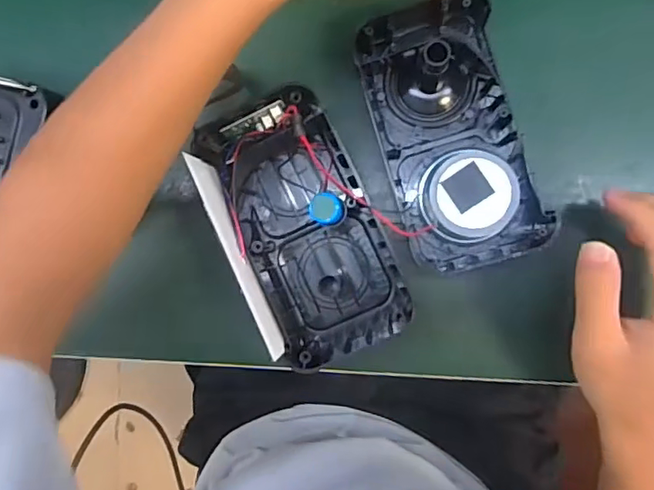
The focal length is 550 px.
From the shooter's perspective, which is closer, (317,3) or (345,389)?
(317,3)

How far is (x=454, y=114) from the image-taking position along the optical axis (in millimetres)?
396

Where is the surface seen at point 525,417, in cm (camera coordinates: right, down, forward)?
(19.4, 16.9, 55.8)

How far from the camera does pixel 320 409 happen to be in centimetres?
58.2

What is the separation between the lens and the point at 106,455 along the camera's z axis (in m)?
1.183

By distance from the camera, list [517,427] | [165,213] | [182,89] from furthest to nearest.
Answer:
1. [517,427]
2. [165,213]
3. [182,89]

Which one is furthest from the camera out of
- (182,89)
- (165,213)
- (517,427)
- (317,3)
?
(517,427)

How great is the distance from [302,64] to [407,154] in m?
0.103

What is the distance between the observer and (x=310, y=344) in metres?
0.404

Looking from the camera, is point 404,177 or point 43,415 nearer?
point 43,415

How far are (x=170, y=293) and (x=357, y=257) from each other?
0.157 m

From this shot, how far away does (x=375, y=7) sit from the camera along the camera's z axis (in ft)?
1.304

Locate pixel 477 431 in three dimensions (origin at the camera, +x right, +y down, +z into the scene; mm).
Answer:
(151, 187, 571)

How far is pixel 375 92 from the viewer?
1.313 feet

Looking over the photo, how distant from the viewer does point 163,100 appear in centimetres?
26.8

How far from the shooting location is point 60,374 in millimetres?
1154

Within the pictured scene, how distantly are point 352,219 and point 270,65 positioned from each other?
0.427 feet

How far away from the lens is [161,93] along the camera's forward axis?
26.6cm

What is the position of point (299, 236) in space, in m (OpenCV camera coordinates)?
(-0.020, -0.006, 0.408)

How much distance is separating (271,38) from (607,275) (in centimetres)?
27.2

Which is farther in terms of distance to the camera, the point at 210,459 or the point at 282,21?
the point at 210,459

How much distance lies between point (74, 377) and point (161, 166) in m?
1.069

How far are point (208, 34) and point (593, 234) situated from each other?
10.87 inches
